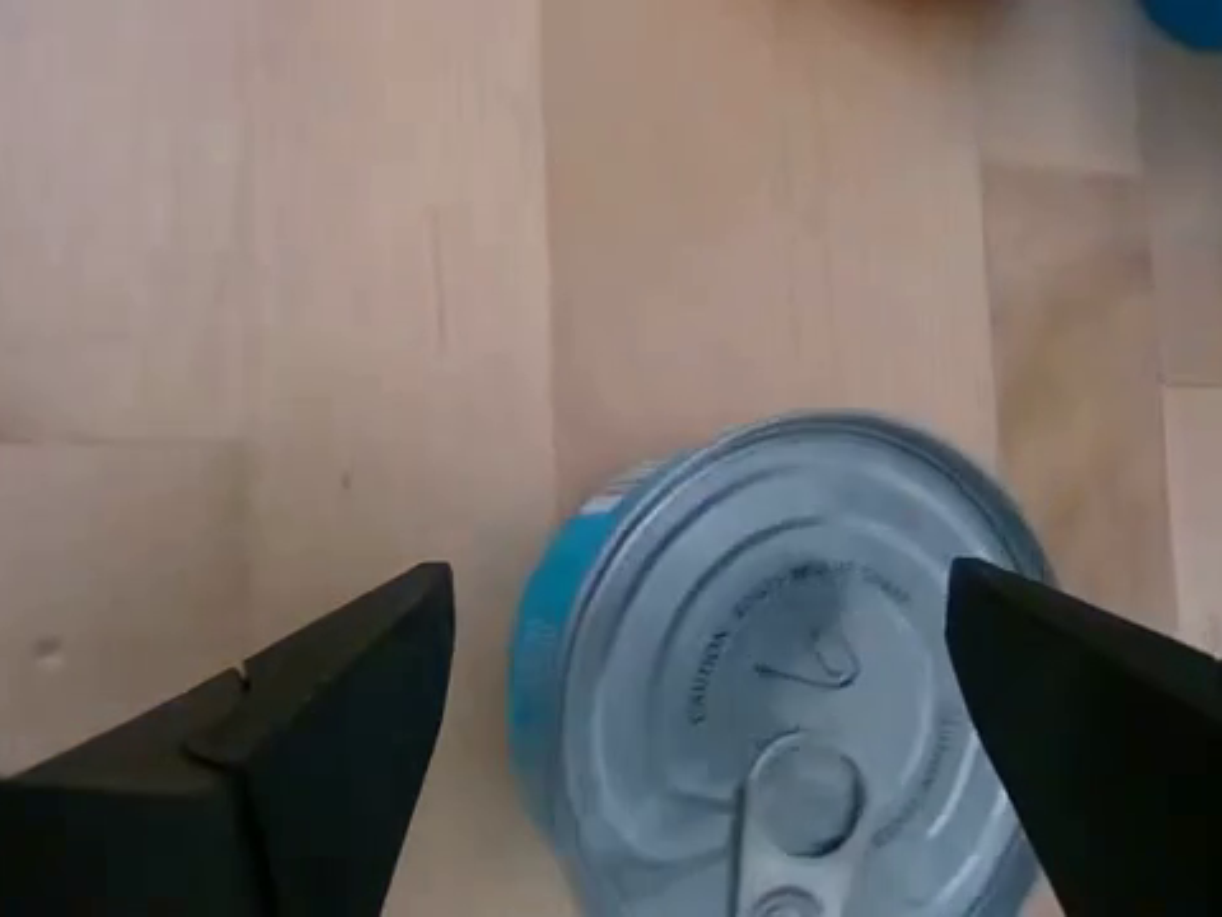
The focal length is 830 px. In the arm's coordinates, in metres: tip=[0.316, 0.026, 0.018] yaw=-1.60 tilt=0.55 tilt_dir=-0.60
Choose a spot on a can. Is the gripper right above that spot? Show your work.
Can: at (734, 602)
Going straight down, the gripper lands at: (712, 595)
Offset right in the picture ≈ 0.003 m
Offset up in the picture ≈ -0.001 m
Picture right, in the arm's axes = (cos(yaw), sin(yaw)) = (cos(-1.60), sin(-1.60)) = (-0.029, -1.000)
Picture up, in the arm's axes = (-sin(yaw), cos(yaw)) = (1.000, -0.029)
Move = offset right × picture right + offset up × picture up = 0.003 × (-0.029, -1.000) + (-0.001) × (1.000, -0.029) = (-0.001, -0.003) m
Target = tip + move = (0.316, 0.026) + (-0.001, -0.003) = (0.315, 0.023) m
Length of the move = √((-0.001)² + (-0.003)²) = 0.003 m
Lined up (within 0.02 m)? 0.003 < 0.02, so yes
